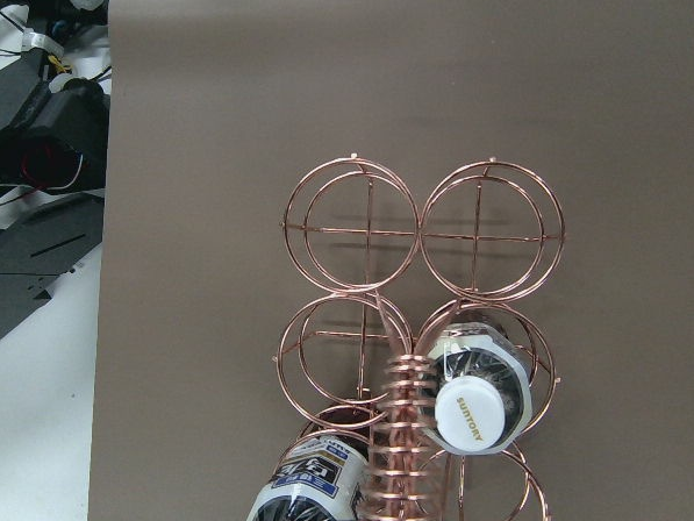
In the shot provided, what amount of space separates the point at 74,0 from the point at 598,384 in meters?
0.626

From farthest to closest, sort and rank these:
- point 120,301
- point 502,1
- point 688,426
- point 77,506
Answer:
point 77,506 > point 120,301 > point 502,1 > point 688,426

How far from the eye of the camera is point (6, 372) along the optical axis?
1.999 feet

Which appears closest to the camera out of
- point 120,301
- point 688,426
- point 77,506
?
point 688,426

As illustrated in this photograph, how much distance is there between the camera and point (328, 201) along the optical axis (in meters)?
0.472

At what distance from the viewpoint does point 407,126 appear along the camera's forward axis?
46.6 cm

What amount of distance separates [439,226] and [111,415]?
0.338 metres

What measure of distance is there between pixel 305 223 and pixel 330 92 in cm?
11.8

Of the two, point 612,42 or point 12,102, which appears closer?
point 612,42

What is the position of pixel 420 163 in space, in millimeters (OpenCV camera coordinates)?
(63, -83, 463)

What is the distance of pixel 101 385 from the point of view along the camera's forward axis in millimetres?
490

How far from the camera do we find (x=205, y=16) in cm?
49.4

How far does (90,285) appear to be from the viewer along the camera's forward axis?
593mm

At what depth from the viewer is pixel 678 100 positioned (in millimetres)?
438

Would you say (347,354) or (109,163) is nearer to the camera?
(347,354)

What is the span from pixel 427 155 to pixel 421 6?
0.131 metres

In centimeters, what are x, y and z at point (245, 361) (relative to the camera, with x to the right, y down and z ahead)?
(-8.9, 8.8, 47.5)

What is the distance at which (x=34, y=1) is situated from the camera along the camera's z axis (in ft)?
1.916

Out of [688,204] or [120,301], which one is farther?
[120,301]

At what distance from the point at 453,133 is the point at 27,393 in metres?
0.535

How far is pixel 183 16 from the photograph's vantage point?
0.497 m

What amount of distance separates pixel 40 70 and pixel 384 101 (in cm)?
38.4

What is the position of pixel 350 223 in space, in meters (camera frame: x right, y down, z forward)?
(0.003, -0.032, 0.469)
